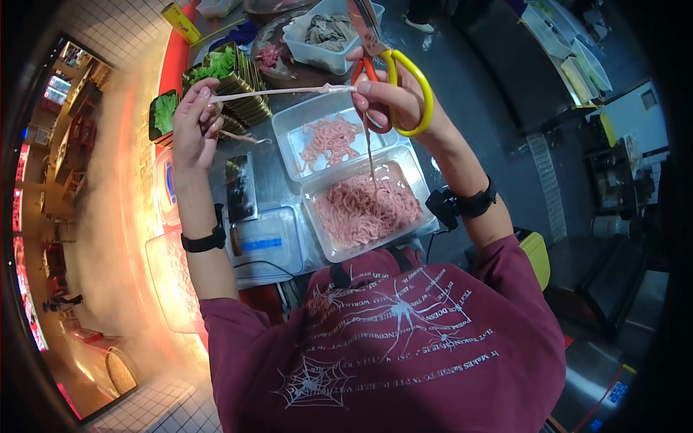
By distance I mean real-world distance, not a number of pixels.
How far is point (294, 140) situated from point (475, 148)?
1406mm

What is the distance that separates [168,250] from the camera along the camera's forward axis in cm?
66.2

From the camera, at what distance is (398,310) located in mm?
286

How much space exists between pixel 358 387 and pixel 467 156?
28.7 cm

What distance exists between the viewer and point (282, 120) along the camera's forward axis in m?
0.685

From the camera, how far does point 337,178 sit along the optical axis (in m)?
0.637

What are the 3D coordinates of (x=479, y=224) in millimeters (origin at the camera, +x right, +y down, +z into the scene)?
(218, 20, 289)

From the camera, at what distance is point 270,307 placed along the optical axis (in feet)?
3.361

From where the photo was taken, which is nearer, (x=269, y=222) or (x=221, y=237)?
(x=221, y=237)

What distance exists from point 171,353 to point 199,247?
1.301 meters

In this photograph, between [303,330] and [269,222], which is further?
[269,222]

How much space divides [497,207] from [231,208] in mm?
710

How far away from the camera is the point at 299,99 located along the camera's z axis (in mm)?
693

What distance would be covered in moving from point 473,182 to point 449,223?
88 mm

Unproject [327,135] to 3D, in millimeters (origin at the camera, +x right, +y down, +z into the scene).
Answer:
(-28, -230, 654)

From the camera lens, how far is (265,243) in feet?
2.176

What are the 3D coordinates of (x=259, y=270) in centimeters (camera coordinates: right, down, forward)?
(-24.3, 18.7, 65.8)

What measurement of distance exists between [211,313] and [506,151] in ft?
5.982

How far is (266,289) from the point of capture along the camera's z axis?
3.347 ft

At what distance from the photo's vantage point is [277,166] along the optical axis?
67.3 centimetres
